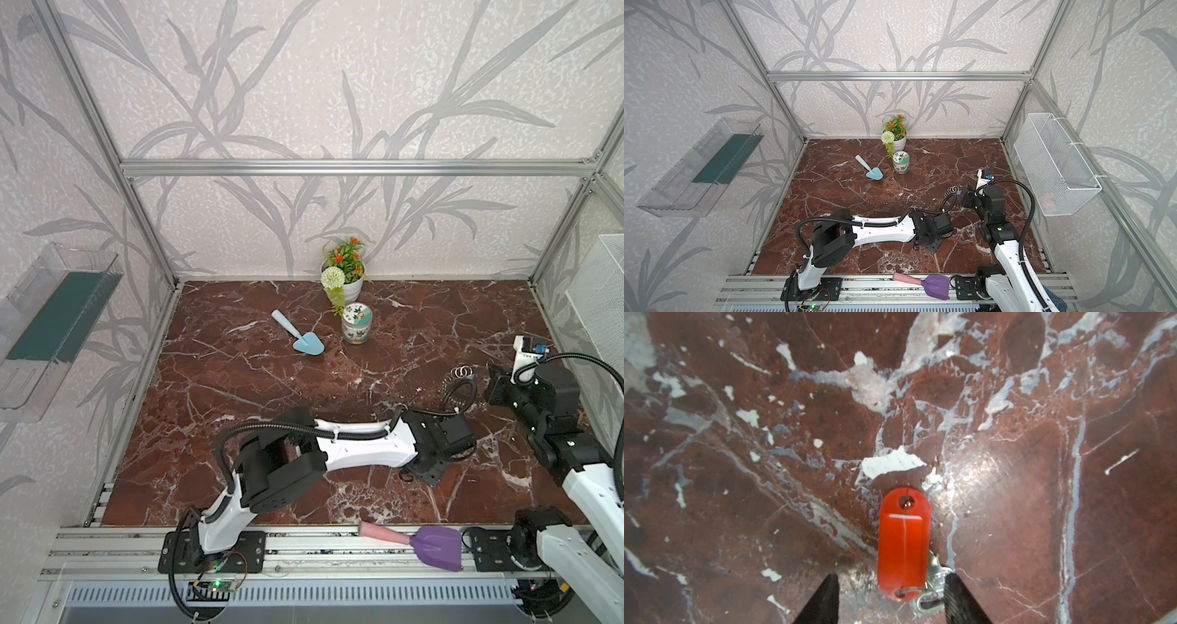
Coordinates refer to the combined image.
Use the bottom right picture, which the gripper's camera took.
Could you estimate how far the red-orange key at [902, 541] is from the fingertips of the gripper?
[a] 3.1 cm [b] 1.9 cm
b
